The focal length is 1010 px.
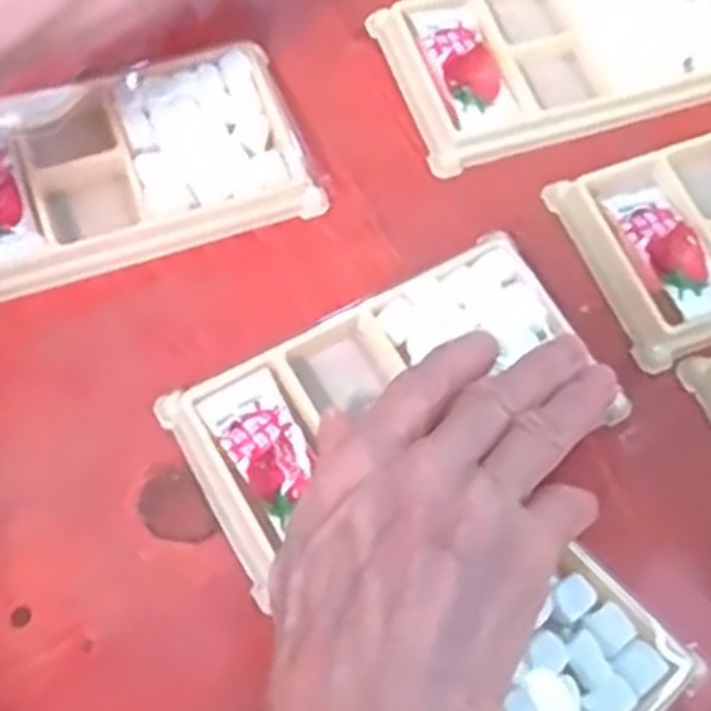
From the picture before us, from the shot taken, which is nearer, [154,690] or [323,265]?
[154,690]

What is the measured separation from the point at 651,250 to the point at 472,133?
0.079 meters

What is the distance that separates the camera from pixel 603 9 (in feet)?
1.350

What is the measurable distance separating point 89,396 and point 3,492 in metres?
0.041

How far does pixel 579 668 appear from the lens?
0.296 metres

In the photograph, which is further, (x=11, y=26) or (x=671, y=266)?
(x=671, y=266)

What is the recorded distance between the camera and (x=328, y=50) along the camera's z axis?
41.1cm

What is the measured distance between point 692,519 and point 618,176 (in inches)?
4.98

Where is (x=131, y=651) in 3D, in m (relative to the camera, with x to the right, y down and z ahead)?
(-0.067, 0.089, 0.300)

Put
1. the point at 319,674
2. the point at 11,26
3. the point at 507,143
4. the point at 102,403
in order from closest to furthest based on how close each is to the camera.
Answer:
1. the point at 319,674
2. the point at 11,26
3. the point at 102,403
4. the point at 507,143

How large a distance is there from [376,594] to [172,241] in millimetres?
161

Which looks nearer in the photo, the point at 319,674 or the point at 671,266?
the point at 319,674

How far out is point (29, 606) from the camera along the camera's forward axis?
0.303 m

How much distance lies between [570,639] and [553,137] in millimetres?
188

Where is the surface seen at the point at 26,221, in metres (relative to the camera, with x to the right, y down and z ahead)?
(-0.114, -0.046, 0.351)

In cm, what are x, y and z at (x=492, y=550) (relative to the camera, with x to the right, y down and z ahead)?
(3.5, 5.0, 25.9)

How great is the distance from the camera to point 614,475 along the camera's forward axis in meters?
0.333

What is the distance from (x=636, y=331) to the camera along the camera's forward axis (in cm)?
35.2

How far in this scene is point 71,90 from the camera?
376 millimetres

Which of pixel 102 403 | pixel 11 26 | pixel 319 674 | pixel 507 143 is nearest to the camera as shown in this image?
pixel 319 674

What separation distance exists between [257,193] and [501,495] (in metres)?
0.152

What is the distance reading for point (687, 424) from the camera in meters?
0.341

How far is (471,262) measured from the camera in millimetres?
351
